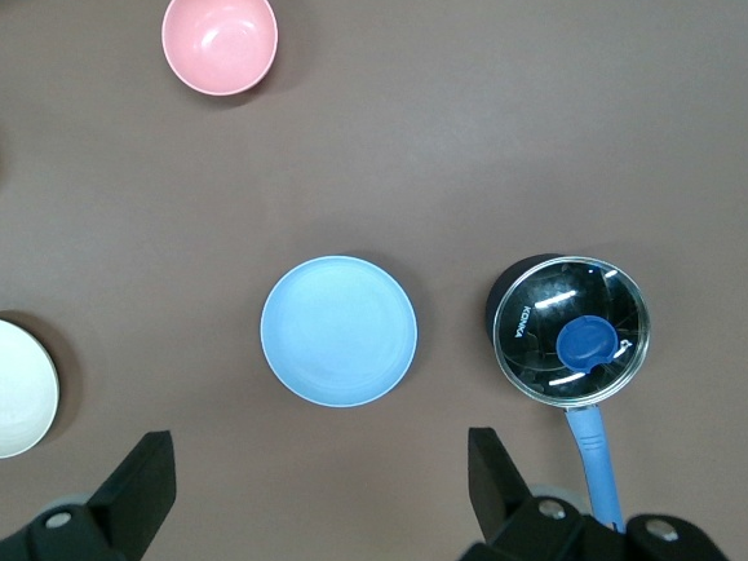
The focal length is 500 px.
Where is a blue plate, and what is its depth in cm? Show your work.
Location: (339, 330)
Edges: (260, 332), (417, 332)
Size in the image = 417 - 260 = 157 px
Real size ≈ 19.8 cm
Distance from the camera = focal length × real size / size in the image = 500 × 19.8 / 157 = 63.1 cm
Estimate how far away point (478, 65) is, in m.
0.602
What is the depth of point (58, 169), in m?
0.655
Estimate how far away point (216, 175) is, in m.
0.643
